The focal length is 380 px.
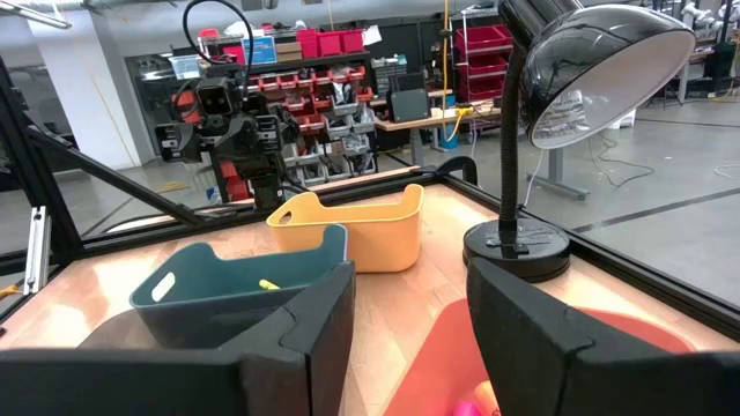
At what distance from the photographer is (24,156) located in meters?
0.598

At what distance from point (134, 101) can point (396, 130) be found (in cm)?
424.7

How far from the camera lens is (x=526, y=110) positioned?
315mm

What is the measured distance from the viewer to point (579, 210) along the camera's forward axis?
2604 mm

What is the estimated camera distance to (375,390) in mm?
303

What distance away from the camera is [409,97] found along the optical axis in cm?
236.1

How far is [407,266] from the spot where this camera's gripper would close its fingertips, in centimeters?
37.1

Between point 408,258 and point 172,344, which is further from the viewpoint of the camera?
point 408,258

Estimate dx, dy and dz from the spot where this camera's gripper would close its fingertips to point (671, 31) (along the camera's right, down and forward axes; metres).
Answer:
(0.198, -0.143, 0.148)

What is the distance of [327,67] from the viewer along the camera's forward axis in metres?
2.220

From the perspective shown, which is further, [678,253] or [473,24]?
[473,24]

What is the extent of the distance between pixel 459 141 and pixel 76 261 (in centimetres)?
402.8

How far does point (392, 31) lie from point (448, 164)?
167.46 inches

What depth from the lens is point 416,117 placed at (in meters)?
2.390

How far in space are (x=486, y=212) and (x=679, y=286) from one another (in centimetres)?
29.9

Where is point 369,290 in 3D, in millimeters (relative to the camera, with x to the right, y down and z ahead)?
(-3, 97, 447)

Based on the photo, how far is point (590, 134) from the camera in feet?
1.123

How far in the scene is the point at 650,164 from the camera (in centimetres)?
328.5

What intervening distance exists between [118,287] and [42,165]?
0.869 ft

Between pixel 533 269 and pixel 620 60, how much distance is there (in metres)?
0.220

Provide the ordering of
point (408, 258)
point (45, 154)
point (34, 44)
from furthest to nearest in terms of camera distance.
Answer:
1. point (34, 44)
2. point (45, 154)
3. point (408, 258)

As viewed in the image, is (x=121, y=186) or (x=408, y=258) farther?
(x=121, y=186)

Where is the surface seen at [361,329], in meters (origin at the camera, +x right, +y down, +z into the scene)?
(-0.010, 0.122, 0.378)

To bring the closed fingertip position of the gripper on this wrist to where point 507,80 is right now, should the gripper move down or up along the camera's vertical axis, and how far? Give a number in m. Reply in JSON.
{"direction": "up", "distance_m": 0.159}

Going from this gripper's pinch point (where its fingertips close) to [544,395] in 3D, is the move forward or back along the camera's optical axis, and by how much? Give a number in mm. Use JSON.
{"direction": "back", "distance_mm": 43}

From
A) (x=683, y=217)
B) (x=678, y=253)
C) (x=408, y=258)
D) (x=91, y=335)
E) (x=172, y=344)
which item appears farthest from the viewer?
(x=683, y=217)

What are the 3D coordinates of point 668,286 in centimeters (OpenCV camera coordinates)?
(28.6, 7.3, 35.5)
